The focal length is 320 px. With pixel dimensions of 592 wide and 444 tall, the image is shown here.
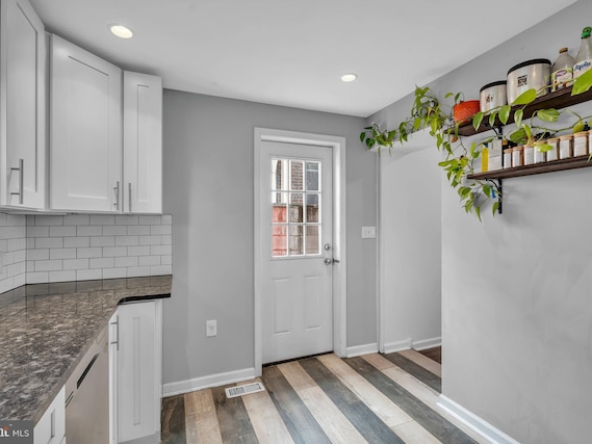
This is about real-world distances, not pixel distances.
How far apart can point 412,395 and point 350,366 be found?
588 mm

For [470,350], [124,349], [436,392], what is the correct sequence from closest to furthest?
[124,349]
[470,350]
[436,392]

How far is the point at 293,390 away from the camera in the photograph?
2.37m

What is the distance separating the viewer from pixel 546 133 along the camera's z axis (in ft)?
5.00

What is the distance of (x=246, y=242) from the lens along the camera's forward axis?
8.37ft

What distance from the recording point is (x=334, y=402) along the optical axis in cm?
221

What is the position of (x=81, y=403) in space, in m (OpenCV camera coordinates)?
(-0.74, 0.63, 1.09)

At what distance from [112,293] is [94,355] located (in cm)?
58

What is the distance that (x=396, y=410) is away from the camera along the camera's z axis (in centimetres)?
212

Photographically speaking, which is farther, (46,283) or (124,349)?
(46,283)

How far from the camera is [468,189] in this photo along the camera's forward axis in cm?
182

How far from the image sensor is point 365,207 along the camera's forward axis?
3.00 m

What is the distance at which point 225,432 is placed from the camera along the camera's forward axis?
1910 mm

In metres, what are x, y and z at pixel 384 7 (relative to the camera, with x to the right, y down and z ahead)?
(0.41, -1.00, 1.48)

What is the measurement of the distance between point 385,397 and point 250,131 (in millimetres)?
2253

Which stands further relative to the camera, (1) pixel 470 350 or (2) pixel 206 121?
(2) pixel 206 121

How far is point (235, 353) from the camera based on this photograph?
8.27 ft

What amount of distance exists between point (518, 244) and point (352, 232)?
4.65ft

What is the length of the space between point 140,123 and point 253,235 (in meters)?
1.13

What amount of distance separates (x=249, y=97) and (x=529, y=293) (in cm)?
224

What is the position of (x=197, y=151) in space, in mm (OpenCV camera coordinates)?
(-753, -538, 2406)

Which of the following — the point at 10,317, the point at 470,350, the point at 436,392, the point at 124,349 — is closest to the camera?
the point at 10,317
